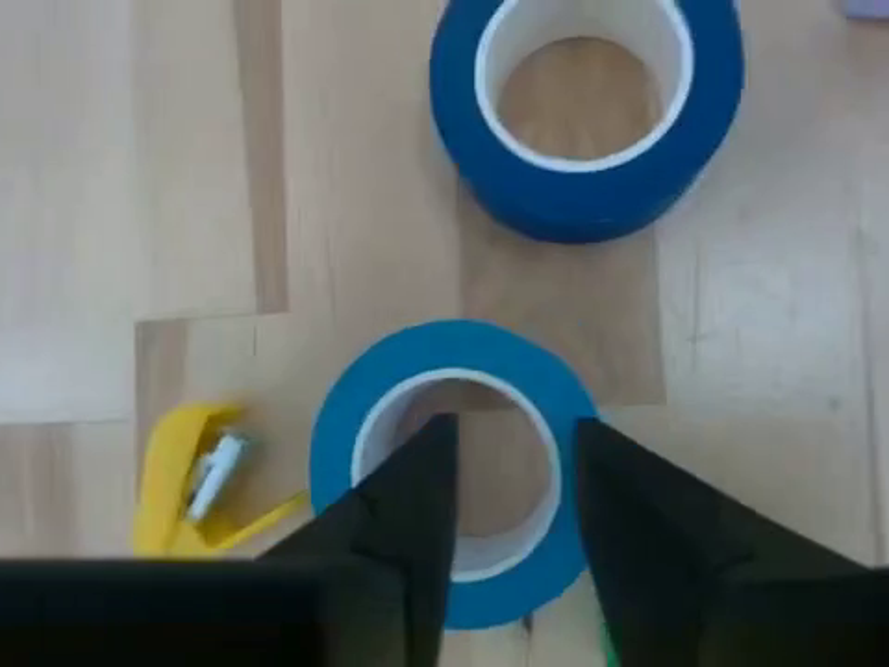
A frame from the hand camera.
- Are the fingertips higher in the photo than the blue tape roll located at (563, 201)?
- No.
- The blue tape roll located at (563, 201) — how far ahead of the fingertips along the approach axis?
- Measured along the approach axis, the fingertips are short of the blue tape roll located at (563, 201) by 0.026 m.
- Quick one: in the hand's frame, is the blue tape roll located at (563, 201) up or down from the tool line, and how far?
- For the arm to point straight at the blue tape roll located at (563, 201), its up/down shift in the end effector's frame is 0.039 m up.
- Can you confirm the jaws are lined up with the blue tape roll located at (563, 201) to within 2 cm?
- No
